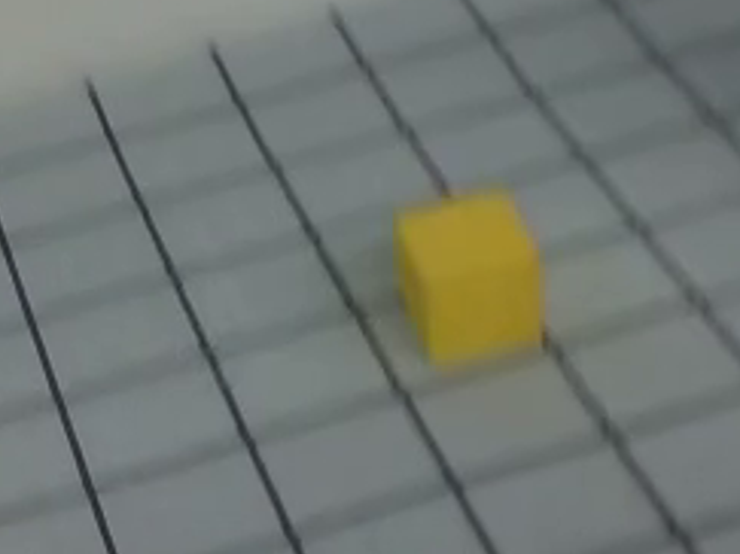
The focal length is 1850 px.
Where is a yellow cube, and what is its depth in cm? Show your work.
Location: (467, 251)
Opposite edges: (452, 198), (491, 355)
Size in the image = sqrt((491 - 452)**2 + (355 - 198)**2) = 162 px
Real size ~ 5.3 cm
Depth = focal length * real size / size in the image = 1850 * 5.3 / 162 = 60.5 cm
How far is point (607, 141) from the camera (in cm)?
68.5
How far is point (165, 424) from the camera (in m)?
0.60
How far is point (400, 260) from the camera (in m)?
0.61
